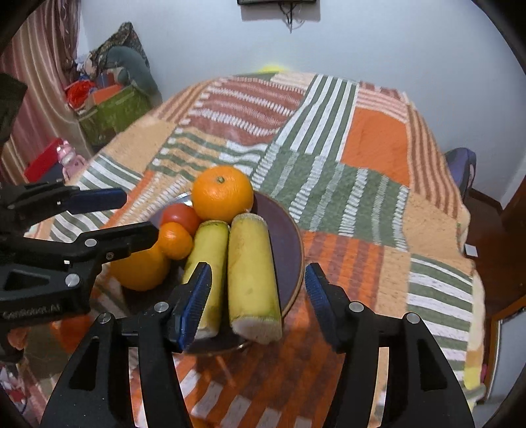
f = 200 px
the small orange @ (222,192) / the patchwork striped cloth @ (346,153) distance (inches) ... 8
the dark plate @ (285,239) depth value (inches) ... 8
larger camera distance the patchwork striped cloth @ (346,153) or the small orange @ (222,192) ... patchwork striped cloth
